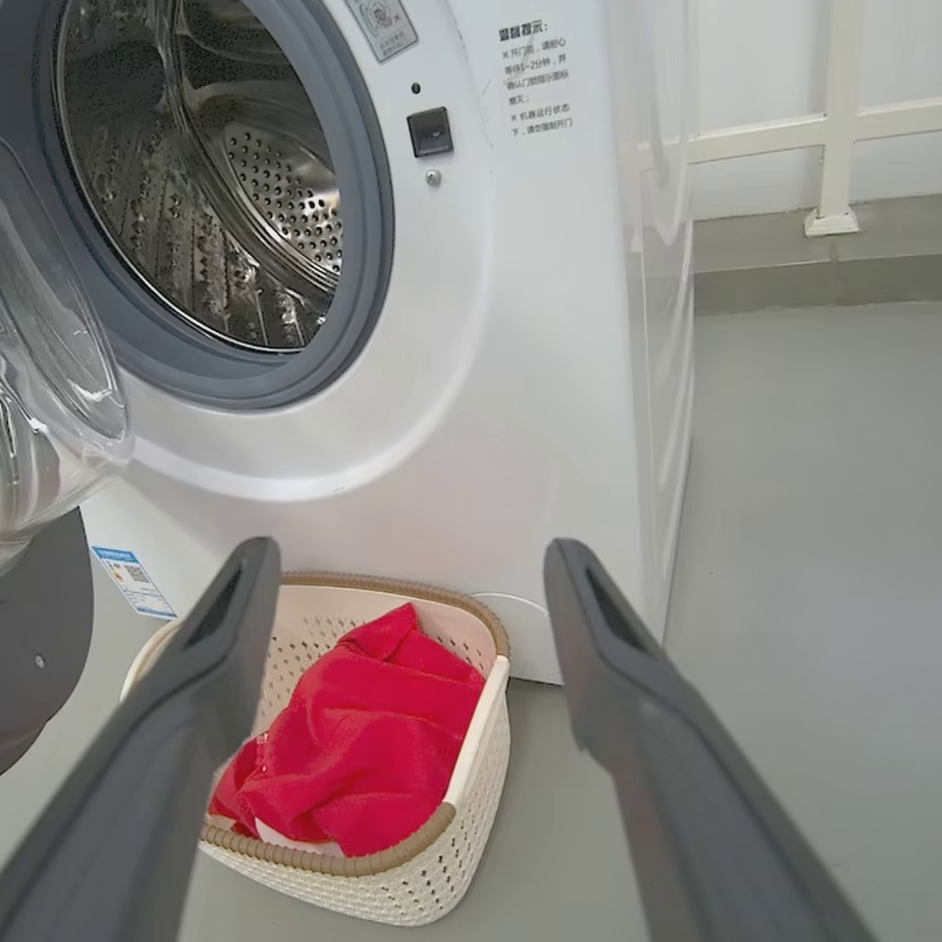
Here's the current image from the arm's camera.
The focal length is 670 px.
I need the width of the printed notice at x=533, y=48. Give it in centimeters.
That'd be about 3.1 centimeters.
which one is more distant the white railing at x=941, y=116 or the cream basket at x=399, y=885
The white railing, it's more distant.
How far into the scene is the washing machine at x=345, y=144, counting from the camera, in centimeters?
Depth: 37.9 centimeters.
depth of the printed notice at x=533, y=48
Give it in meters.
Somewhere near 0.300 meters.
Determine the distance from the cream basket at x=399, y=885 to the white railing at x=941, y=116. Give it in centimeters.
I get 124.6 centimeters.
